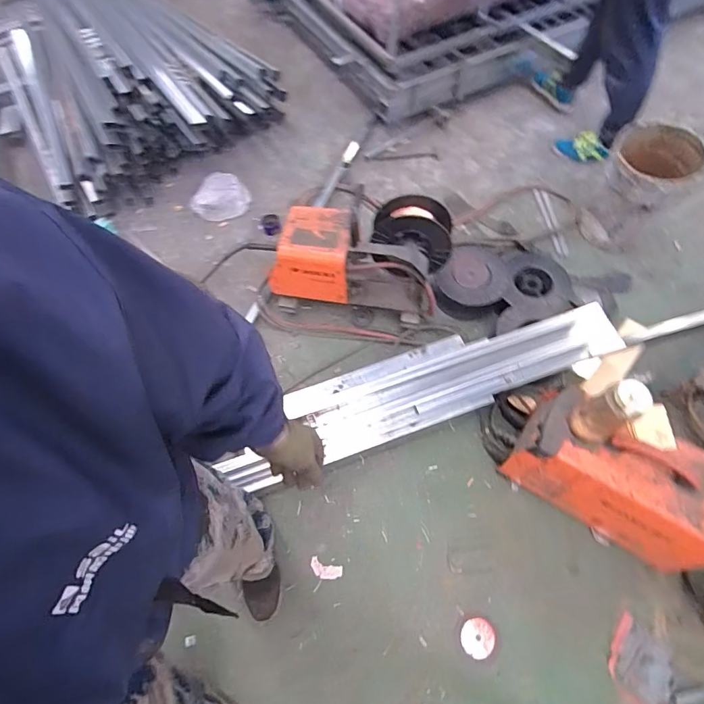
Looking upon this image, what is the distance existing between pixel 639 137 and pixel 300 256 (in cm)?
122.1

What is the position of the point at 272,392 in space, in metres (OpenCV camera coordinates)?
(-0.092, 0.048, 0.510)

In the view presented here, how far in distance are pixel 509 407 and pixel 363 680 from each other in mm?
826

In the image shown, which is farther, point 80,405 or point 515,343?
point 515,343

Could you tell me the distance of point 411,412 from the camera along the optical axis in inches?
48.52

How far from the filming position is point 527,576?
1.15 metres

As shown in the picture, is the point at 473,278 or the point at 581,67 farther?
the point at 581,67

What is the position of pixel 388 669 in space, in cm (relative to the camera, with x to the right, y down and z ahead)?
(9.2, 79.0, 108.0)

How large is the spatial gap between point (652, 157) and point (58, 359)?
1.88 metres

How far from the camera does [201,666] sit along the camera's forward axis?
3.505ft

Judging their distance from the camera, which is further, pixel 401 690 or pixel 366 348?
pixel 366 348

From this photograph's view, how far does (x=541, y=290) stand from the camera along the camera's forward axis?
1.46m

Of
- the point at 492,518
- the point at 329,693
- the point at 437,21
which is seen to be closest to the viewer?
the point at 329,693

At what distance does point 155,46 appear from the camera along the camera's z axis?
77.05 inches

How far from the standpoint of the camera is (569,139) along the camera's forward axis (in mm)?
1830

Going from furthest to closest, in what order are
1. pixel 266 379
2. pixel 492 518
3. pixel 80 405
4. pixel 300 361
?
1. pixel 300 361
2. pixel 492 518
3. pixel 266 379
4. pixel 80 405

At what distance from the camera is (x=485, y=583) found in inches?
45.20

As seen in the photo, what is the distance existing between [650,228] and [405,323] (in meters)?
0.89

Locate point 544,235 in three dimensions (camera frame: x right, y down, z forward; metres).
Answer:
(0.757, -0.455, 1.726)

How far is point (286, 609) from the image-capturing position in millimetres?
1143

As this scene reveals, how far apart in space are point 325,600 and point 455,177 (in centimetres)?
160.1

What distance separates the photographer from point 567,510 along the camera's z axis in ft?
3.95

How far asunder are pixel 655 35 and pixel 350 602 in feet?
6.56
